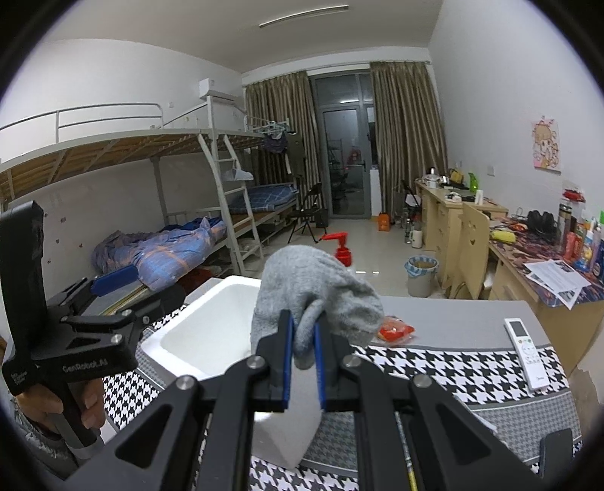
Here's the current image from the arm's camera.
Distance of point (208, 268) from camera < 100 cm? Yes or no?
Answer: no
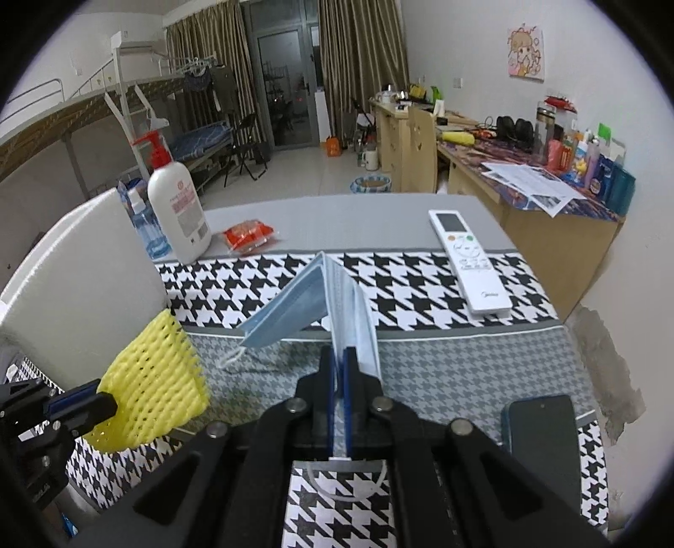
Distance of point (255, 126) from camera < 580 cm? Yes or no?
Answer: yes
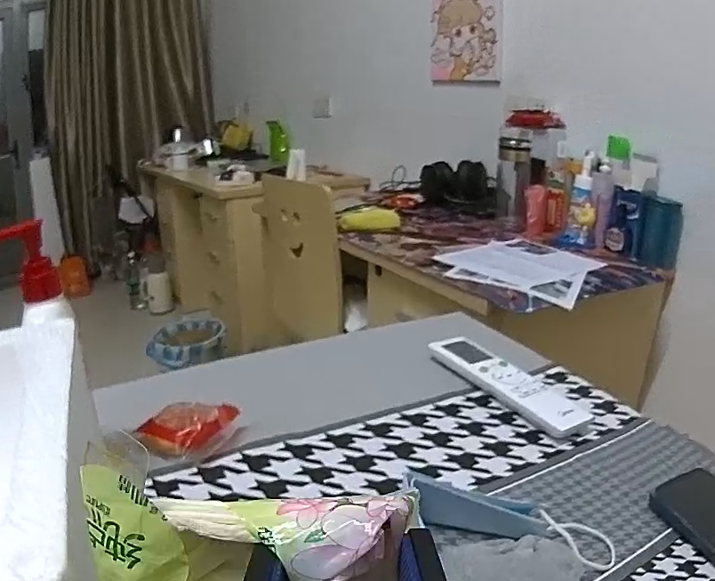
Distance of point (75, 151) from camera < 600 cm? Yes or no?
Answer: yes
